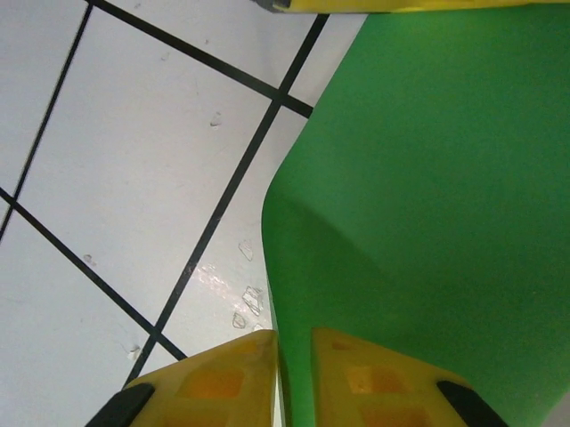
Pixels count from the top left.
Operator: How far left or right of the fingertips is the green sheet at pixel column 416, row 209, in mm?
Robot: 35 mm right.
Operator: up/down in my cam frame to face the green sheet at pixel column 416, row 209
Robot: Up.
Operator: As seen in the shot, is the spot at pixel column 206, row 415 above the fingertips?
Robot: No.
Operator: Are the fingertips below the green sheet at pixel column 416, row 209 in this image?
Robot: Yes.
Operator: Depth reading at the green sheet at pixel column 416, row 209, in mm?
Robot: Approx. 100 mm.
